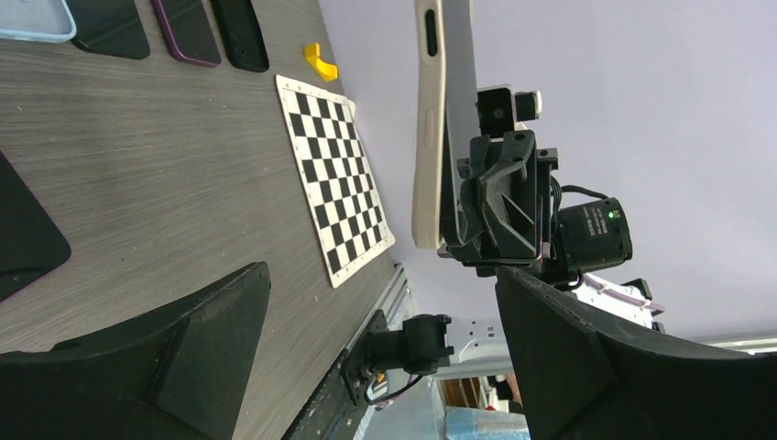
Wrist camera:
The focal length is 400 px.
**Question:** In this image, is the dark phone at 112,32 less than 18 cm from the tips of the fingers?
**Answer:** No.

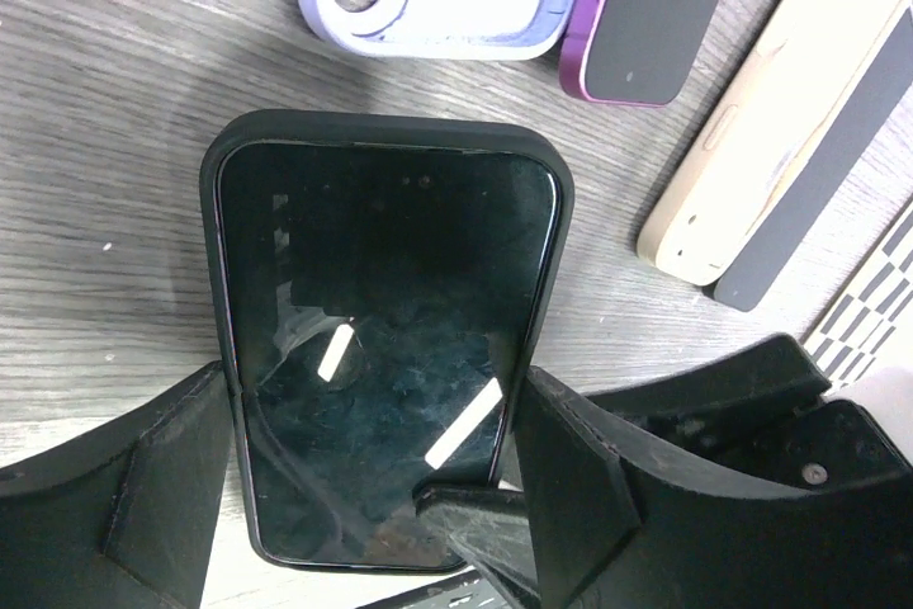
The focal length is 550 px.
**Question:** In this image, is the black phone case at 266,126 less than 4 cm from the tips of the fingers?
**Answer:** No.

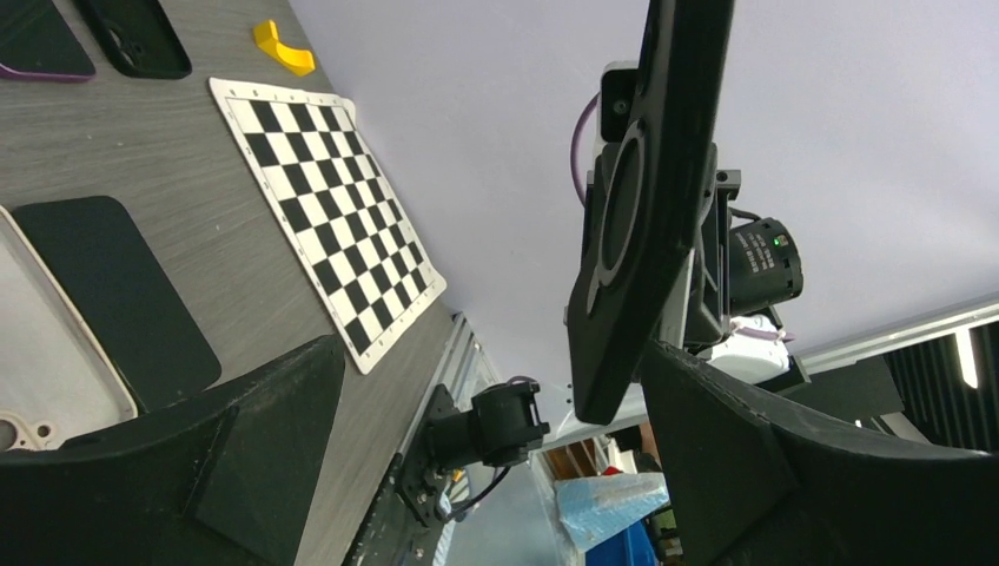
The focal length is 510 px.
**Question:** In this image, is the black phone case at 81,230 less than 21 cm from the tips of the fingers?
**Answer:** No.

